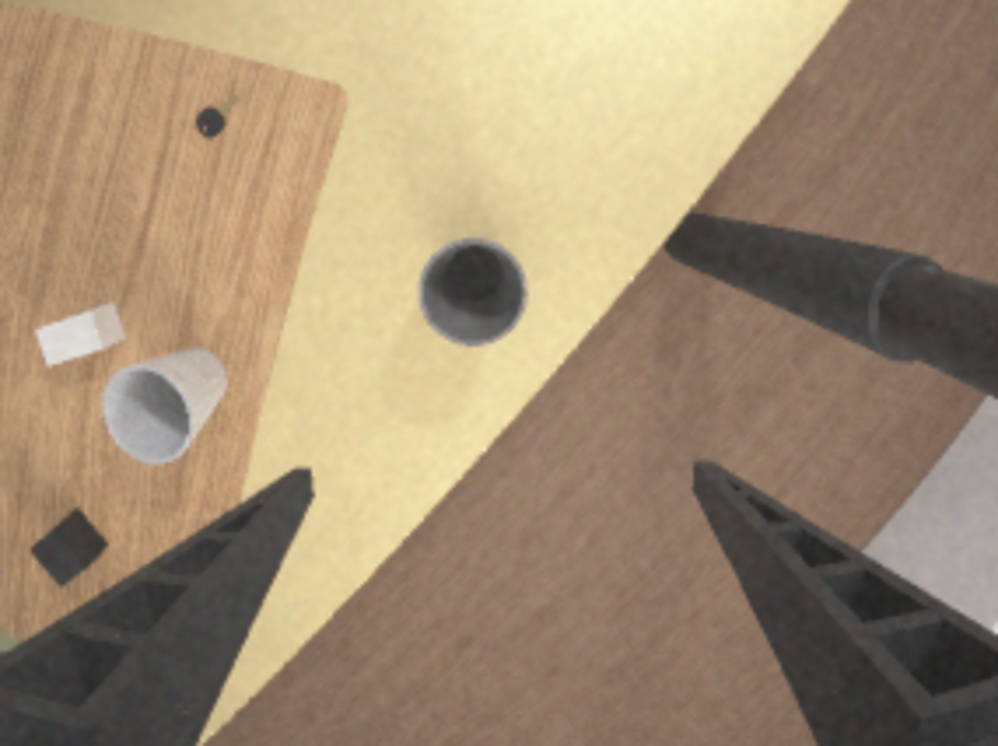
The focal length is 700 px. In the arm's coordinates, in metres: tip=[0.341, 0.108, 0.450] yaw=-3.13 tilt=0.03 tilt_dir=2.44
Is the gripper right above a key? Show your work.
Key: at (215, 117)
Going straight down, the gripper lands at: (489, 269)
Error right in the image ≈ -0.203 m
Error up in the image ≈ 0.121 m
Image right, in the arm's axes = (cos(yaw), sin(yaw)) = (cos(-3.13), sin(-3.13)) = (-1.000, -0.012)
Image up, in the arm's axes = (-sin(yaw), cos(yaw)) = (0.012, -1.000)
Move = error right × image right + error up × image up = -0.203 × (-1.000, -0.012) + 0.121 × (0.012, -1.000) = (0.204, -0.119) m
Target = tip + move = (0.341, 0.108) + (0.204, -0.119) = (0.545, -0.011) m
Length of the move = √(0.204² + (-0.119)²) = 0.236 m
Lined up (within 0.02 m)? 0.236 ≥ 0.02, so no
